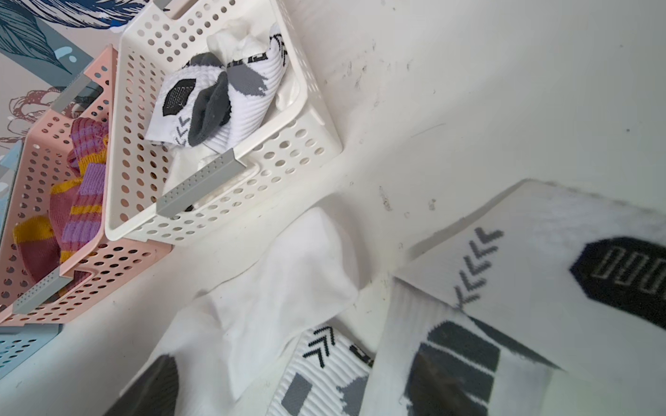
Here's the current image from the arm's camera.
Query: What's the camera's distance to the grey-patched sock seen at 395,350? Round it.
Result: 19 centimetres.
Query: Range to the surface at 293,125? Round it.
Result: 22 centimetres.
Query: Please report the distance between the lens and the surface at 435,198. Round it.
Result: 23 centimetres.
Query: Estimate the camera's range to the surface at 447,315. Round it.
Result: 19 centimetres.
